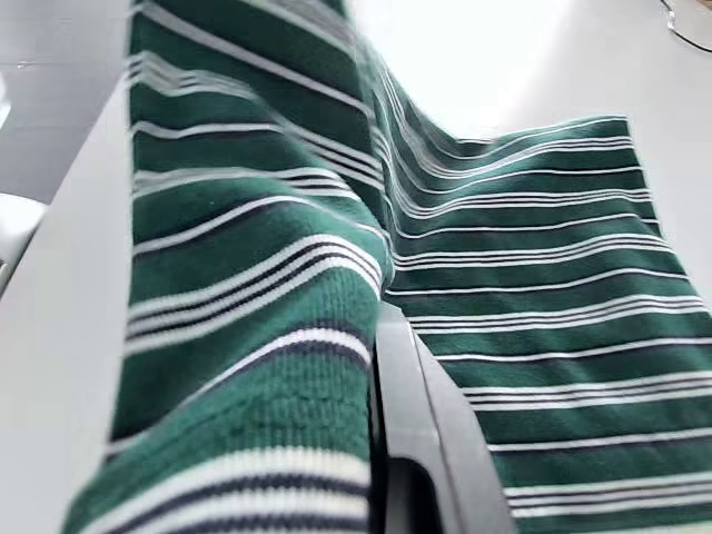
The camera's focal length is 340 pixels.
(1) need distance the point at (72, 185) to the point at (348, 405)
Answer in cm.
Solution: 24.3cm or so.
(2) How far is the point at (471, 312) located from the point at (484, 85) (cm)?
Solution: 23.1cm
(3) So is the point at (348, 405) further from the camera than 10cm, would you say? Write 1 for yes and 0 for no.
Solution: 0
(4) Can you tell me which is farther away, the point at (205, 127) or the point at (484, 85)?
Solution: Farther: the point at (484, 85)
(5) Work out how much farther the point at (72, 185) lies from the camera than the point at (161, 328) does. Answer in cm.
Solution: About 11.7cm further away.
(6) the point at (142, 165) or the point at (471, 312) nearer to camera
Solution: The point at (142, 165) is closer.
(7) I need the actual distance from the point at (205, 127) to the point at (142, 165), not the on-screen one. Answer in cm.
Solution: Best guess: 2.4cm.
